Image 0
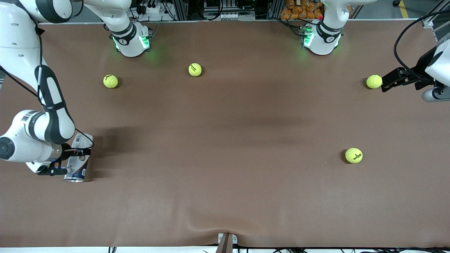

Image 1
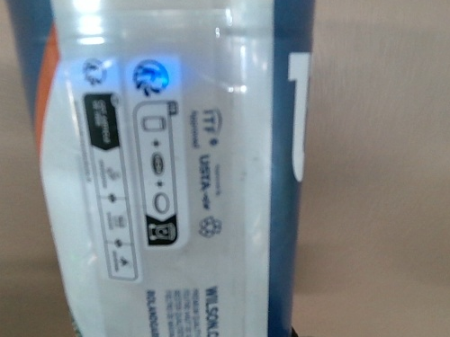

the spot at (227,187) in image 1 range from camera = 78mm
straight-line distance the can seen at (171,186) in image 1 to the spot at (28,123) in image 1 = 133mm
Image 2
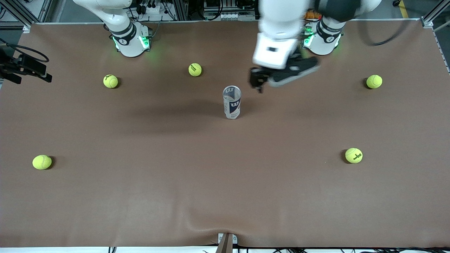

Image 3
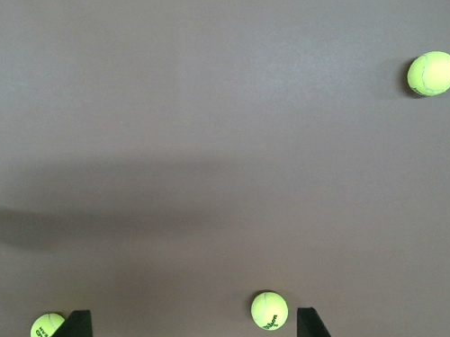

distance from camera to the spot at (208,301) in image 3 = 685mm
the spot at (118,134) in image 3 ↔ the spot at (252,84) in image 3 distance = 256mm
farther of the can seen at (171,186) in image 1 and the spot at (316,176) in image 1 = the spot at (316,176) in image 1
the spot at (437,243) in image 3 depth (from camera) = 635mm
